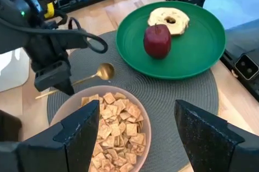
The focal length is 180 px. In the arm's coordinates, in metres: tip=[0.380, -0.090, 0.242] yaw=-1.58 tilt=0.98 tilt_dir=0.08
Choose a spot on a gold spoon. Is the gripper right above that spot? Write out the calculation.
Gold spoon: pixel (105, 71)
Where the gripper would land: (145, 163)
Error right in the picture ≈ -0.077 m
Error up in the picture ≈ 0.202 m
Picture right, in the arm's axes = (cos(yaw), sin(yaw)) = (cos(-1.58), sin(-1.58)) = (-0.009, -1.000)
Picture up, in the arm's axes = (-sin(yaw), cos(yaw)) = (1.000, -0.009)
Move = error right · picture right + error up · picture up = -0.077 · (-0.009, -1.000) + 0.202 · (1.000, -0.009) = (0.203, 0.075) m
New position = tip + move = (0.380, -0.090) + (0.203, 0.075) = (0.583, -0.015) m
Distance to move = √(0.203² + 0.075²) = 0.216 m
Lined up (within 0.02 m)? 0.216 ≥ 0.02, so no
